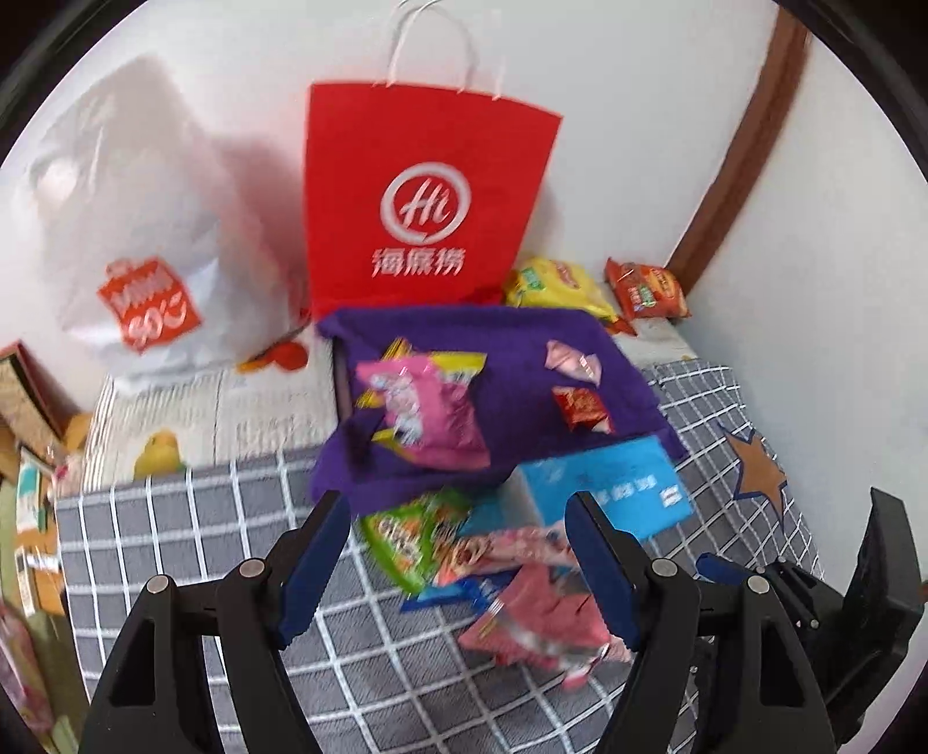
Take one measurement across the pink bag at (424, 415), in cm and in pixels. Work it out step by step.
Real span ≈ 7.1 cm
Opposite edges: (393, 433), (467, 391)
Span in pixels = √((467 - 393)² + (433 - 391)²) = 85 px
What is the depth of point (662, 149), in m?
0.397
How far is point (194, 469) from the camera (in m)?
0.237
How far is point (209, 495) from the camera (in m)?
0.232
